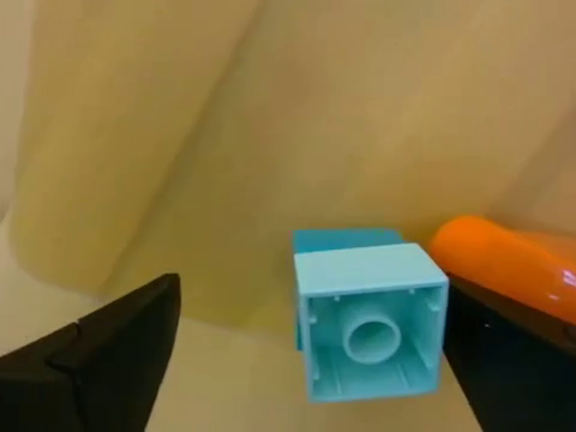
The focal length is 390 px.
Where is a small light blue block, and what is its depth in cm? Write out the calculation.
Position in the image: (366, 311)
Opposite edges: (368, 246), (381, 396)
Size in the image = √((381 - 368)² + (396 - 246)²) = 151 px
Physical size ≈ 3.7 cm
Distance from the camera = focal length · physical size / size in the image = 390 · 3.7 / 151 = 9.6 cm
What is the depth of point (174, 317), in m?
0.100
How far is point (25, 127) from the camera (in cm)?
12.2
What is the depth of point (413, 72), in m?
0.121
